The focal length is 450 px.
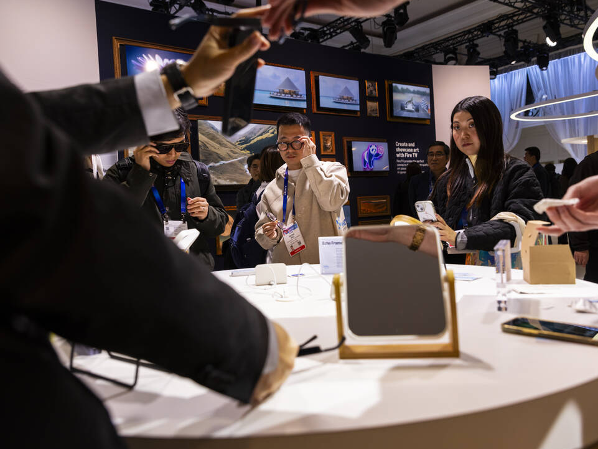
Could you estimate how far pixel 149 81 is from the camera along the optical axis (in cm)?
94

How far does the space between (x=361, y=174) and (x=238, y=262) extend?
3.81 meters

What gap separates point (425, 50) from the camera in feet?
37.2

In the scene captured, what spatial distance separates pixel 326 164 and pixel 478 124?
3.28ft

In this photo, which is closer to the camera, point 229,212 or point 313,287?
point 313,287

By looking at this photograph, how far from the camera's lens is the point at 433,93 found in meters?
7.98

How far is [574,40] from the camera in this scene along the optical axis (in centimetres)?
1109

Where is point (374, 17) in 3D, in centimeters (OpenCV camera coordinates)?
(165, -449, 993)

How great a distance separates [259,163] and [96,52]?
1.94m

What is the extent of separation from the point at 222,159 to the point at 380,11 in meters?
4.72

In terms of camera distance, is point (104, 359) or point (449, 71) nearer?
point (104, 359)

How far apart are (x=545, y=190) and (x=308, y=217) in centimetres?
394

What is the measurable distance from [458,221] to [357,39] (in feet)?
23.2

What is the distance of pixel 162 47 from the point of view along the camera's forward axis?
507 centimetres

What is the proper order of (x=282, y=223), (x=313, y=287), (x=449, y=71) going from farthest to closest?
(x=449, y=71)
(x=282, y=223)
(x=313, y=287)

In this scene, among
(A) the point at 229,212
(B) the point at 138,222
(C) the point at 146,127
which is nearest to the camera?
(B) the point at 138,222

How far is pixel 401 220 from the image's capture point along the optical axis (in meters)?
1.32

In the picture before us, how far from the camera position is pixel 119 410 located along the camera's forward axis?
2.48ft

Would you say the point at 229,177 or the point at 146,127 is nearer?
the point at 146,127

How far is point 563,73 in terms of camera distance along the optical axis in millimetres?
12122

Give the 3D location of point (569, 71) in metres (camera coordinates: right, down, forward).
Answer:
(7.05, -3.98, 12.03)

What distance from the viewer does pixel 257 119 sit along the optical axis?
5.94 m

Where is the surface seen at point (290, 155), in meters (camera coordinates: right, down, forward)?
(-0.06, -0.46, 3.04)
